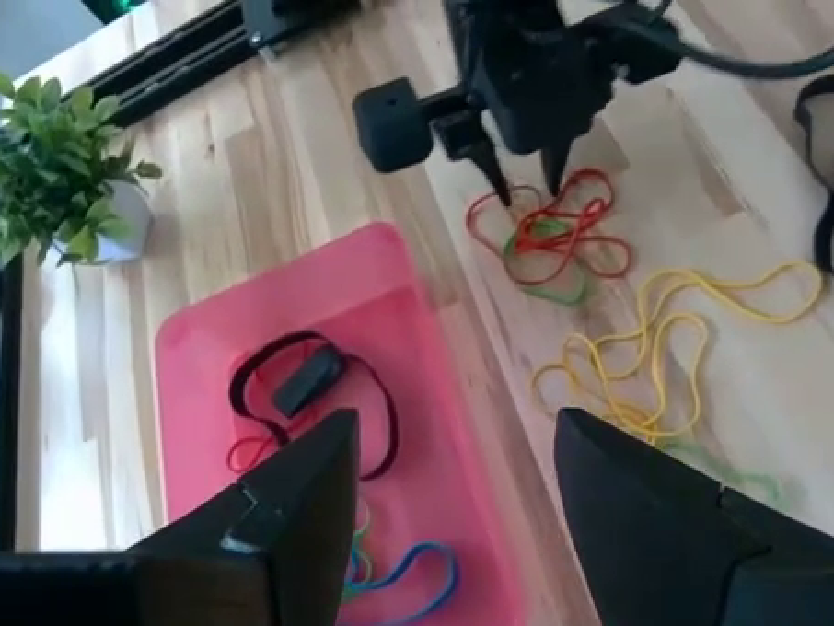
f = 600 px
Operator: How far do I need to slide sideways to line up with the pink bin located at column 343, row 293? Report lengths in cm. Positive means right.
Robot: -6.3
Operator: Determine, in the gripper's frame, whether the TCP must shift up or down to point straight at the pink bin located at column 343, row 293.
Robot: down
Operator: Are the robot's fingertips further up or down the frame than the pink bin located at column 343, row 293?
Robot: down
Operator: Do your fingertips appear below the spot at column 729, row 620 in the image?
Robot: no
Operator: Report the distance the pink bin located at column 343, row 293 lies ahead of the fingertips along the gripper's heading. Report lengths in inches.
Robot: 12.7
